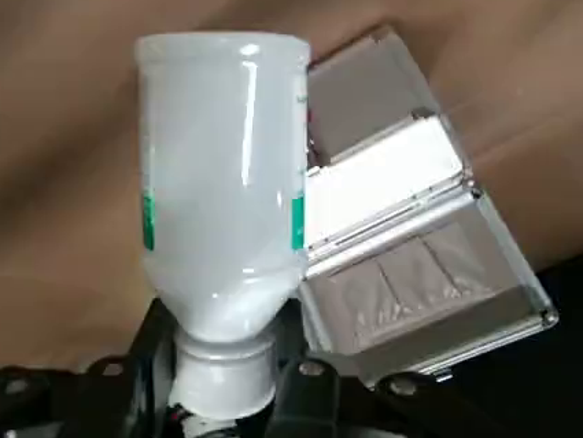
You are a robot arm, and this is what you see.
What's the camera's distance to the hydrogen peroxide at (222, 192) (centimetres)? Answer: 12.4
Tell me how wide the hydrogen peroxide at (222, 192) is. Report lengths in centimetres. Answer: 4.1
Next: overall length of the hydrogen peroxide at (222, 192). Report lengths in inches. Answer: 3.8
